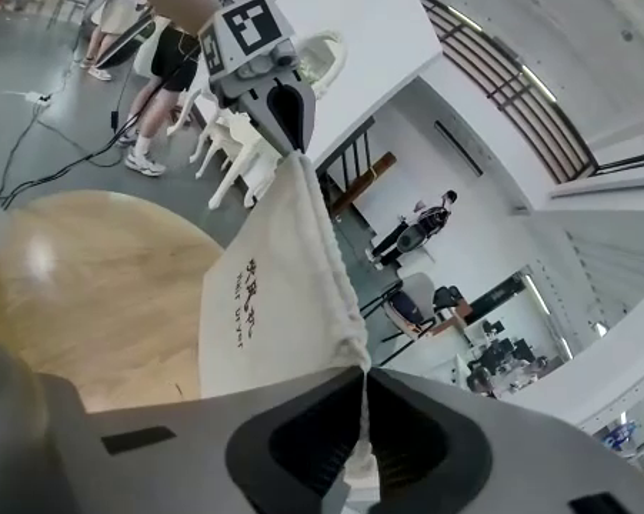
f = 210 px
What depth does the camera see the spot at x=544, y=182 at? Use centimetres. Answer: 180 centimetres
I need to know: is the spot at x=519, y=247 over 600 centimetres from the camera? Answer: no
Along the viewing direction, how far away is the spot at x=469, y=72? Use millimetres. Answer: 2049 millimetres
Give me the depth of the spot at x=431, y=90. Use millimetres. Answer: 2291 millimetres
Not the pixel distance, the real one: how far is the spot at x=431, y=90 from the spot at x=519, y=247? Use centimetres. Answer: 312 centimetres
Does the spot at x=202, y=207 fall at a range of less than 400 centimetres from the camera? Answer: yes
